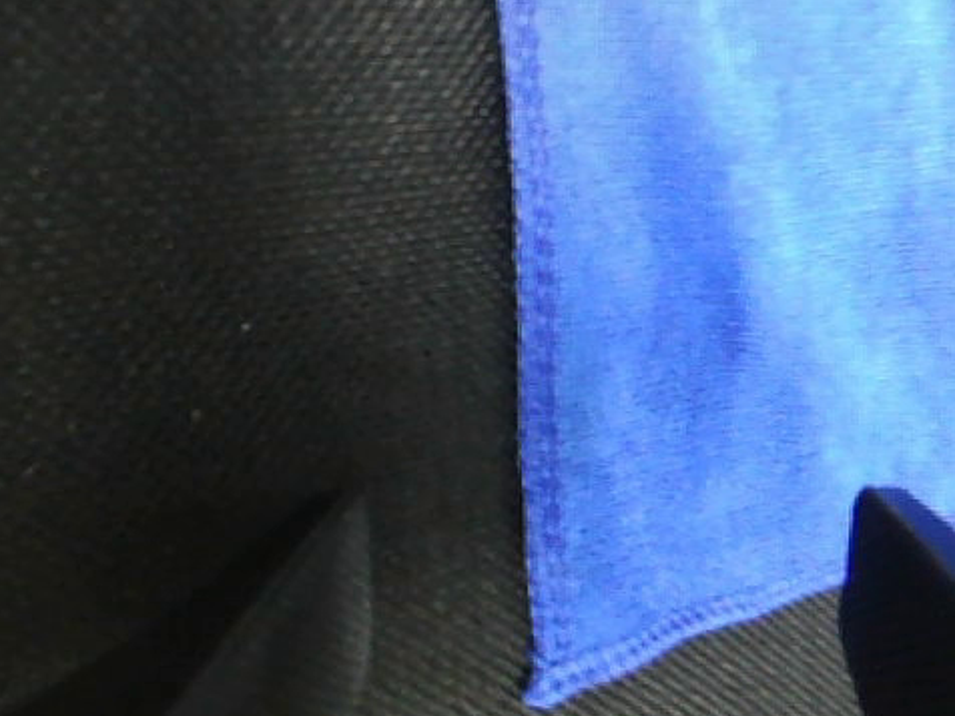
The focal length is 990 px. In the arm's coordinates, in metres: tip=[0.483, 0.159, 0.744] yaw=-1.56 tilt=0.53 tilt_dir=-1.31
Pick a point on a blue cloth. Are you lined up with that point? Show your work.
Blue cloth: pixel (879, 139)
Spot straight below the gripper: (541, 506)
Error right in the image ≈ 0.065 m
Error up in the image ≈ 0.048 m
Image right, in the arm's axes = (cos(yaw), sin(yaw)) = (cos(-1.56), sin(-1.56)) = (0.011, -1.000)
Image up, in the arm's axes = (-sin(yaw), cos(yaw)) = (1.000, 0.011)
Move = error right × image right + error up × image up = 0.065 × (0.011, -1.000) + 0.048 × (1.000, 0.011) = (0.049, -0.064) m
Target = tip + move = (0.483, 0.159) + (0.049, -0.064) = (0.532, 0.095) m
Distance to move = √(0.049² + (-0.064)²) = 0.081 m
Lined up (within 0.02 m)? 0.081 ≥ 0.02, so no
